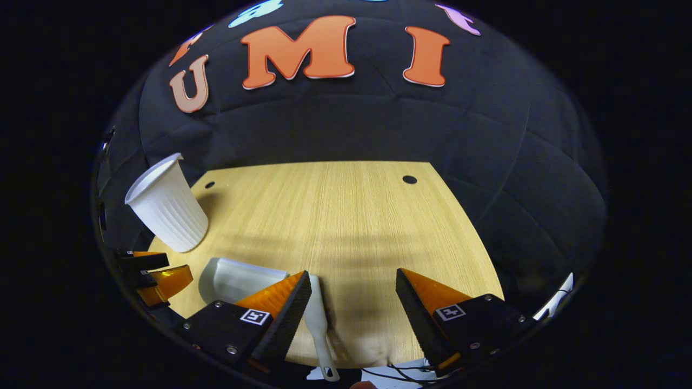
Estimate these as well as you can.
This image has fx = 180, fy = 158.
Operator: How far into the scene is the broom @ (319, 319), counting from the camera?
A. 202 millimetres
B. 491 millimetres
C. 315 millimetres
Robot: A.
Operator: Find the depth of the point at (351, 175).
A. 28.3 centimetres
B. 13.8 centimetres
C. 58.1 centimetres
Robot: C.
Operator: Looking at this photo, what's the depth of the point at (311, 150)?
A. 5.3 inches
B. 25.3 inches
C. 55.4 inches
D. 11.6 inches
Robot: B.
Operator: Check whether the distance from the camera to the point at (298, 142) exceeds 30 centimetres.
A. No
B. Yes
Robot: B.
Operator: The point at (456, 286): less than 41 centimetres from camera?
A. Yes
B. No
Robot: A.
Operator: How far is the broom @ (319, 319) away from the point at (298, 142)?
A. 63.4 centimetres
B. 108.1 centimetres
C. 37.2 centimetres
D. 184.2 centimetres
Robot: A.
